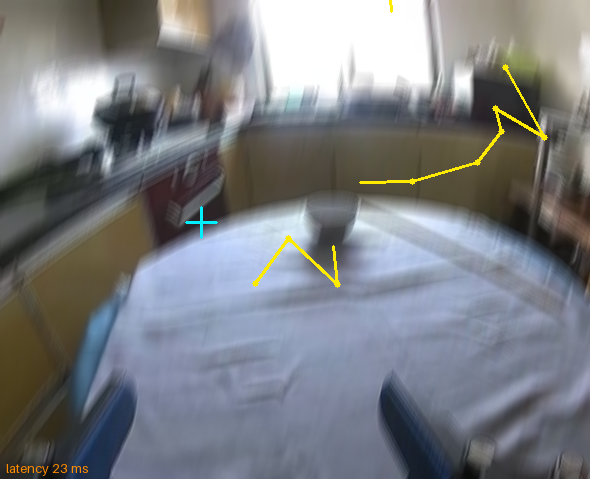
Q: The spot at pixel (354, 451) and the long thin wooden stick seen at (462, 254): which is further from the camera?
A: The long thin wooden stick seen at (462, 254)
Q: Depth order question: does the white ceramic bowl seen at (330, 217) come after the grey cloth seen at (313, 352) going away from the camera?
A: Yes
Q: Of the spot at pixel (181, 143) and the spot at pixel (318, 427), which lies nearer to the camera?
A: The spot at pixel (318, 427)
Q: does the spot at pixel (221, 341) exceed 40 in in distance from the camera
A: No
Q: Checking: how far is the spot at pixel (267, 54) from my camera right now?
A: 82 in
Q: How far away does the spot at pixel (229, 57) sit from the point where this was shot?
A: 79 in
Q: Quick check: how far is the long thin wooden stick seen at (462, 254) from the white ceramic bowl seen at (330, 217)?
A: 11 in
